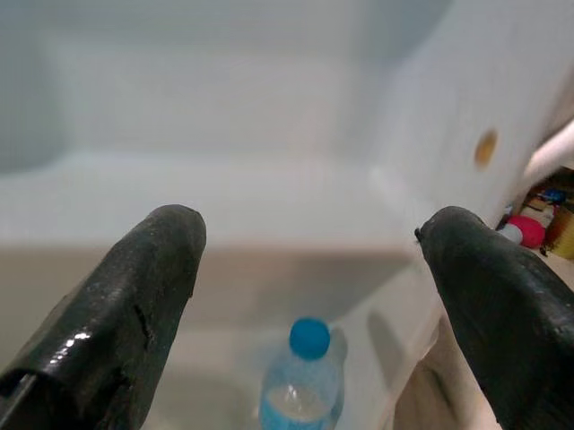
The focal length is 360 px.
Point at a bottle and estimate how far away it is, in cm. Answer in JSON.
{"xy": [304, 381], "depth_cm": 24.0}
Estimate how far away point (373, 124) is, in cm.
18.7
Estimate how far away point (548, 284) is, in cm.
6.3
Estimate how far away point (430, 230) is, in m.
0.10
